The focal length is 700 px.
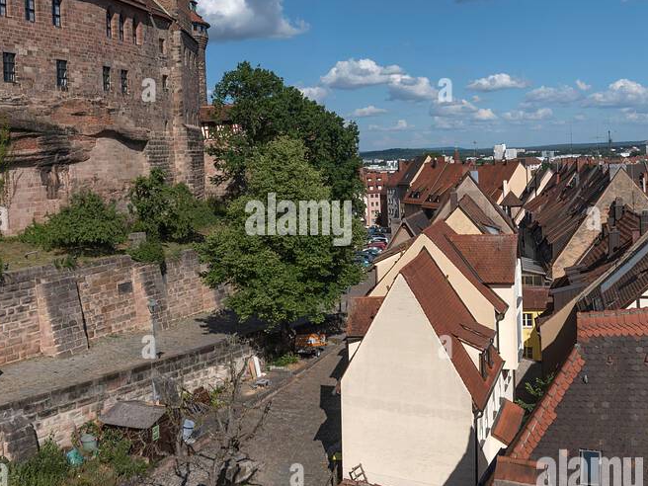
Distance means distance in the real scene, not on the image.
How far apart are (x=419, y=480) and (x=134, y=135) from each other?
25356mm

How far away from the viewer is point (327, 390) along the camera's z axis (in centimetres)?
2421

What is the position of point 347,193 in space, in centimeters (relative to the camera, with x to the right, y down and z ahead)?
(134, -294, 4176)

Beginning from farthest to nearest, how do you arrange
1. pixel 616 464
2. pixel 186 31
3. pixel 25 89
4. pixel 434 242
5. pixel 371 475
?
1. pixel 186 31
2. pixel 25 89
3. pixel 434 242
4. pixel 371 475
5. pixel 616 464

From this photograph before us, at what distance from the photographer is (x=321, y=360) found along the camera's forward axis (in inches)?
1102

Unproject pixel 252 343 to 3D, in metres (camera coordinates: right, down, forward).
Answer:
(-2.73, 3.81, 26.31)

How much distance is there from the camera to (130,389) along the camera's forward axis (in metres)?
20.0

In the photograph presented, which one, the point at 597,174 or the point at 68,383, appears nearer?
the point at 68,383

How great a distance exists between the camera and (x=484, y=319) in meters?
18.6

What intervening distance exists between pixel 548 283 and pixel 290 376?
47.3 ft

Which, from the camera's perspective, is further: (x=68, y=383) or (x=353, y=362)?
(x=68, y=383)

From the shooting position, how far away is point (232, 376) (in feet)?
79.7

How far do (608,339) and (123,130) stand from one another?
2743cm

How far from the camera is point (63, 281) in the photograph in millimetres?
23867

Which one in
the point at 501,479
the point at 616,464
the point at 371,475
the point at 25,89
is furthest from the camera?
the point at 25,89

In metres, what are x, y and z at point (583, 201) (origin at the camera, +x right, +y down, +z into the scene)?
(14.70, -2.36, 40.49)

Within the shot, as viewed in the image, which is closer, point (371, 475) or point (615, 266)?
point (371, 475)

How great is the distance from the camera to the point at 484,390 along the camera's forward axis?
14911 mm

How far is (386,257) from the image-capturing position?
2281 cm

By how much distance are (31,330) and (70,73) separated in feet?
45.0

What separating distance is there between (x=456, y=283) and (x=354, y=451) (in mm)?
5928

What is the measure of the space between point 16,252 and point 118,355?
6287 mm

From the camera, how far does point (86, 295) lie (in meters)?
25.3
